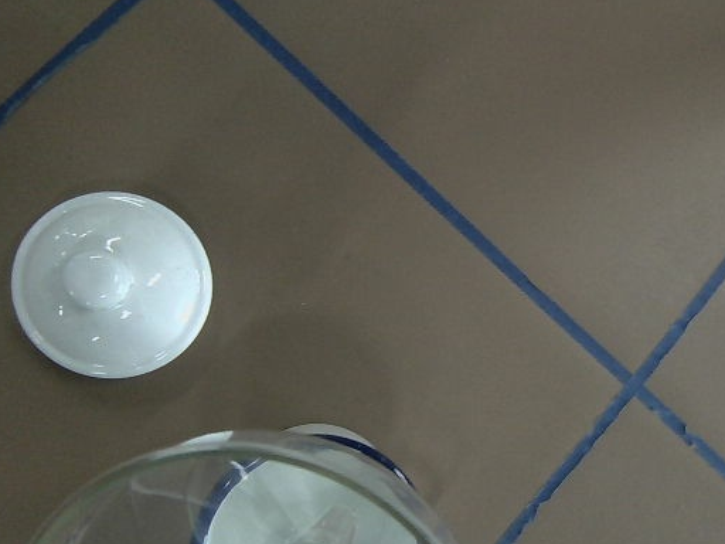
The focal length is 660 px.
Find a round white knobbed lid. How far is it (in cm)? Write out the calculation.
Position in the image: (112, 271)
Edges: (111, 191), (111, 377)
Size in pixels = 377 - 191 = 186 px
Real size ≈ 10.8 cm
Depth = focal length · real size / size in pixels = 660 · 10.8 / 186 = 38.3 cm
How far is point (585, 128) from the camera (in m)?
0.45
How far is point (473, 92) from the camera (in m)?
0.44
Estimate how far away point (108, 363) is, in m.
0.38
